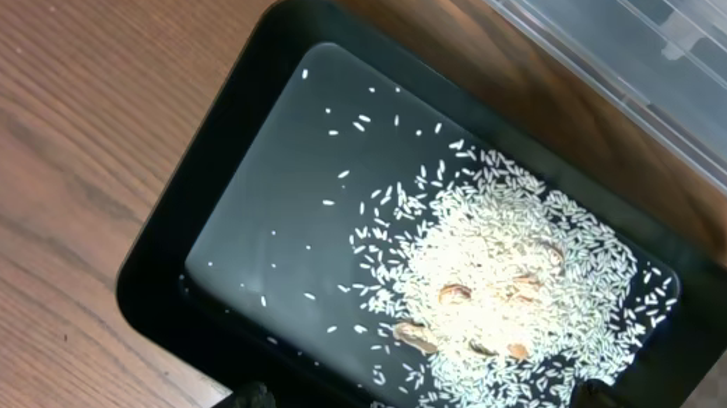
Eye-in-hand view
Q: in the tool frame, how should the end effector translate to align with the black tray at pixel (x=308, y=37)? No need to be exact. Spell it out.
left: six centimetres, up: seven centimetres
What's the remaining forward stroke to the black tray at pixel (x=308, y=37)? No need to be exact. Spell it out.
nineteen centimetres
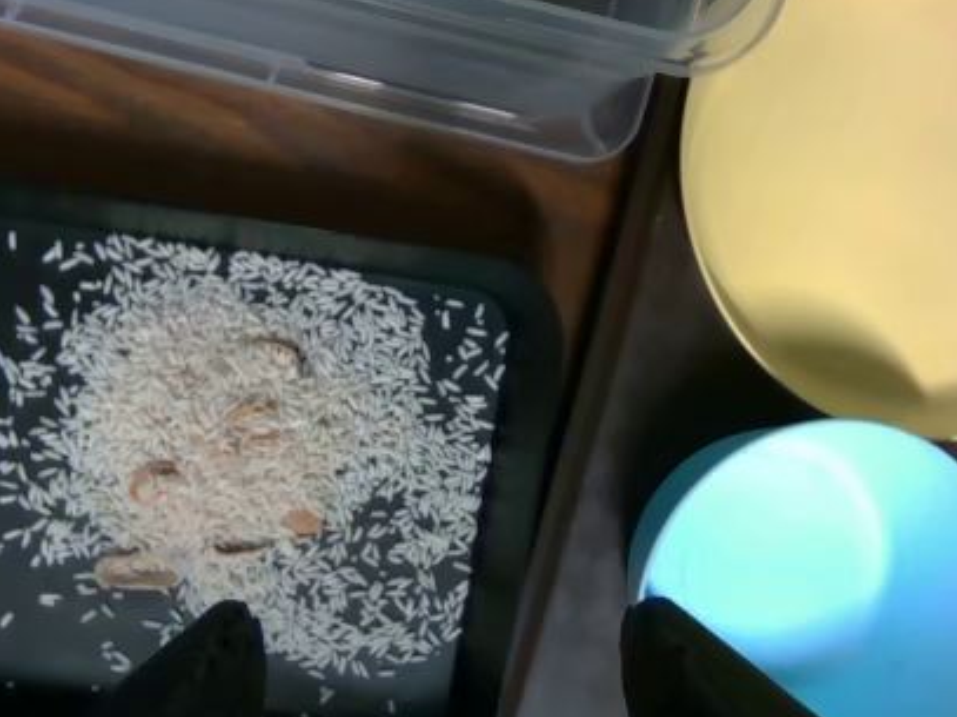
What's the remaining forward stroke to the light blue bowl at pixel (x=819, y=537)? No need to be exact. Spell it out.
fifteen centimetres
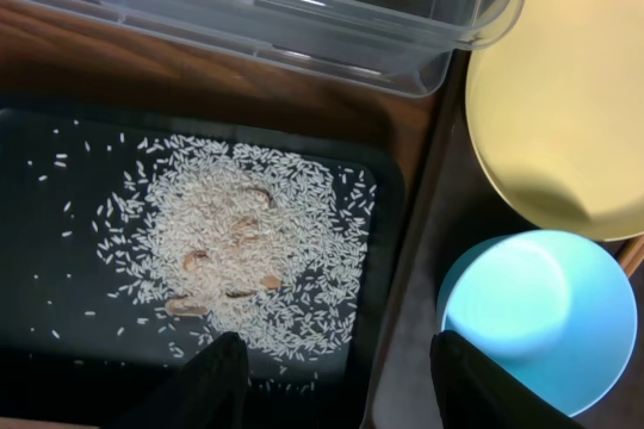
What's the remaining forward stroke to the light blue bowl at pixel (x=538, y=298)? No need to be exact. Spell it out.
fifteen centimetres
